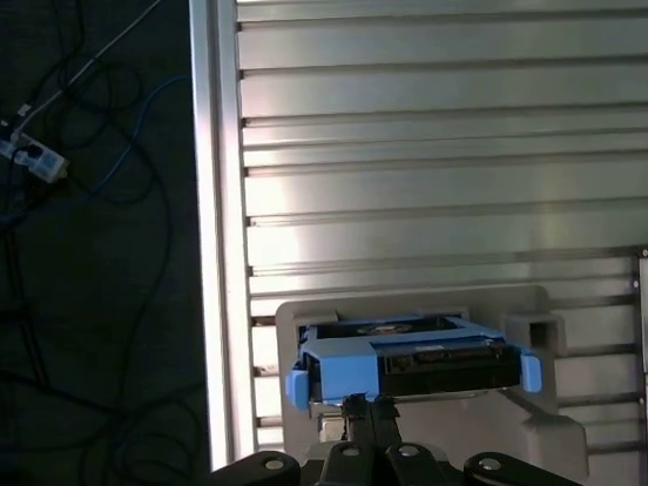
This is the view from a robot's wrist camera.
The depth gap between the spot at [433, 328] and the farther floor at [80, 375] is 86 cm.
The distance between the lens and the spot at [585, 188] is 37 cm.
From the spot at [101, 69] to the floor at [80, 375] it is 77 cm.
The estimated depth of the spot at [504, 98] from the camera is 37 cm.
